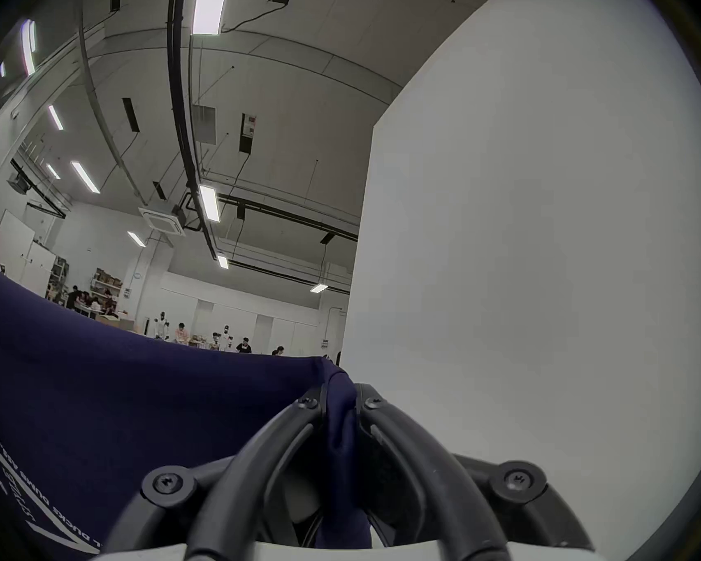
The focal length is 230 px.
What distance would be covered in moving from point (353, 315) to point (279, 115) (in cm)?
448.6

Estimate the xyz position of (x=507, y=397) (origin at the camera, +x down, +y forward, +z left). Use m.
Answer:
(0.217, 0.339, -0.298)

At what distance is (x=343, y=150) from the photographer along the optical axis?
4.517 meters

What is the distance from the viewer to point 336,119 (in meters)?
3.757

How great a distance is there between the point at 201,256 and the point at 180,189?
3.074 metres

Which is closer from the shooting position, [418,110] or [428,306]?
[428,306]

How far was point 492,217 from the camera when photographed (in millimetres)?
490

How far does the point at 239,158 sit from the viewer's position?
480.9 centimetres

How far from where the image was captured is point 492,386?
0.379 metres

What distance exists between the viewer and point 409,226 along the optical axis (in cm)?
82.7

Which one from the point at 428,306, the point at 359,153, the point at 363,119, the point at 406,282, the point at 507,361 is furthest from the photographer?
the point at 359,153

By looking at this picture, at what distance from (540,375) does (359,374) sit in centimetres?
67.7

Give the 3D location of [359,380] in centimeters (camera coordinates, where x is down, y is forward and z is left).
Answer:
(38.7, 85.7, -3.6)

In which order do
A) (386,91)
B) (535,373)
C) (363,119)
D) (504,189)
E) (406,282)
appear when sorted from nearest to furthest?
(535,373), (504,189), (406,282), (386,91), (363,119)

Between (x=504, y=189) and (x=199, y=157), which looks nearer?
(x=504, y=189)

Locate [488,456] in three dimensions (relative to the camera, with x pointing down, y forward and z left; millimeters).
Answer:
(337, 314, -272)

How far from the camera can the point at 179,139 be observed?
226.1 centimetres

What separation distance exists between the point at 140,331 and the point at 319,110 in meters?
9.080

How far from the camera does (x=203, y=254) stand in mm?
8129

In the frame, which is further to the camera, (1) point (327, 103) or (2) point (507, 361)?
(1) point (327, 103)

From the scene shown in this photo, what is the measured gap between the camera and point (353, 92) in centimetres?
316.5

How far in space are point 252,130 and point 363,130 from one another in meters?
2.317

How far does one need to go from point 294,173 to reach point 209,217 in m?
2.375
